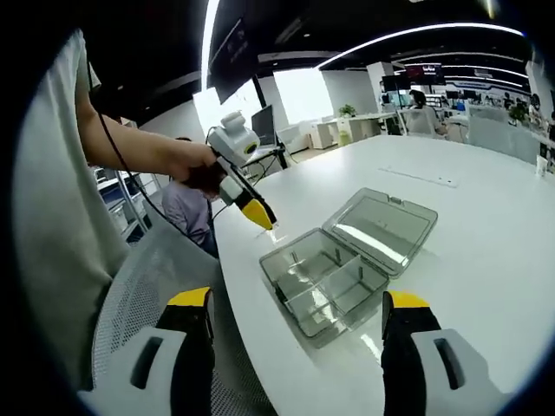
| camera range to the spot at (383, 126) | 339 cm. |
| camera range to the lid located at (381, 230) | 25 cm. |
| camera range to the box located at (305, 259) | 32 cm. |
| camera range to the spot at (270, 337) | 20 cm. |
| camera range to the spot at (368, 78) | 448 cm. |
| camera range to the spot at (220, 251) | 42 cm. |
